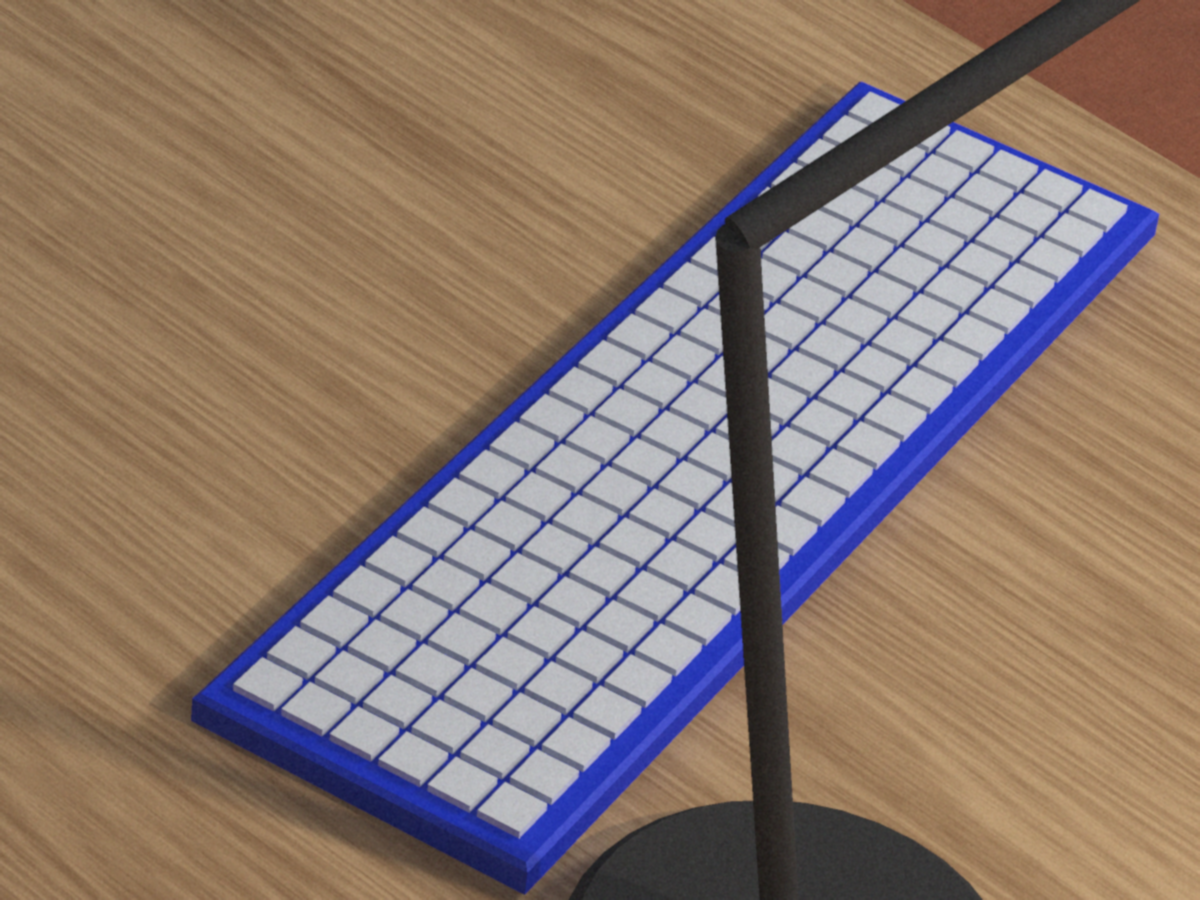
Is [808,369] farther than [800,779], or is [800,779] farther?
[808,369]

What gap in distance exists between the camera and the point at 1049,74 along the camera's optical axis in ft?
10.995

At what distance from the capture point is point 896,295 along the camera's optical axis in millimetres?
1853

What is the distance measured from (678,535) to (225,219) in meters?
0.241

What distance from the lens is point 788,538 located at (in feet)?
5.728

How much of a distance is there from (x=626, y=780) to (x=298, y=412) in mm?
214

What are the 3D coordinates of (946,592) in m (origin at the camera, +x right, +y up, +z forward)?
(0.119, -0.049, 1.758)

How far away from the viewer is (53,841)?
162.8 centimetres

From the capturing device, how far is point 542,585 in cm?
171.6

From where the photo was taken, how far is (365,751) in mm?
1648

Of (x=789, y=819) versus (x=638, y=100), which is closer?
(x=789, y=819)

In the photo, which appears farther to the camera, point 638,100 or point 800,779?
point 638,100

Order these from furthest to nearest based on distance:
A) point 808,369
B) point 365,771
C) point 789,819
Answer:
point 808,369
point 365,771
point 789,819

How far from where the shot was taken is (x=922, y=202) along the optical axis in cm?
189.7

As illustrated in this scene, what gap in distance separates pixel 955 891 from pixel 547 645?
166mm

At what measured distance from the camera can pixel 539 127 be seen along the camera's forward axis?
6.360 feet

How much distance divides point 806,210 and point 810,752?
0.358 metres

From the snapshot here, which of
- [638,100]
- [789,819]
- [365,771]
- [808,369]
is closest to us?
[789,819]

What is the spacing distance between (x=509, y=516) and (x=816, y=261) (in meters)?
0.191

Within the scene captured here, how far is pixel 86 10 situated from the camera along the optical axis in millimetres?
1969

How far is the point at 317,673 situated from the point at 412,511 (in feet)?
0.290

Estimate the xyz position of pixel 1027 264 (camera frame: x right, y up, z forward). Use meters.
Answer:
(0.156, 0.068, 1.875)

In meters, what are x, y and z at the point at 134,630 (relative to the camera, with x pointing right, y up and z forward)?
(-0.155, -0.060, 1.706)
